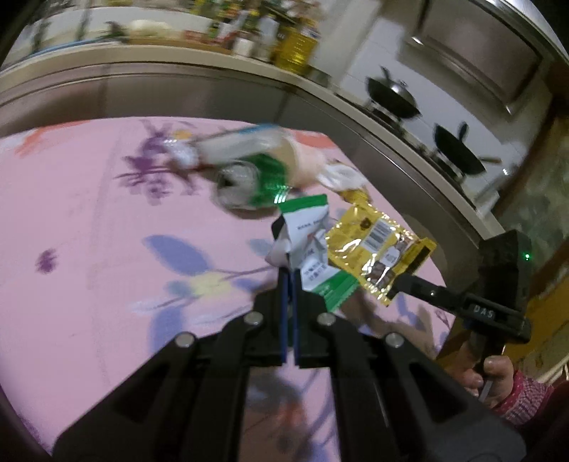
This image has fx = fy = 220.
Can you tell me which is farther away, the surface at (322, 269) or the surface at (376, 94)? The surface at (376, 94), by depth.
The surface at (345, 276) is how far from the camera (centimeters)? Roughly 14.7 cm.
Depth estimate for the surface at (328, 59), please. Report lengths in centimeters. The depth is 105.7 cm.
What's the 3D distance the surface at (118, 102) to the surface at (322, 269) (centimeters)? Estimated: 60.8 cm.
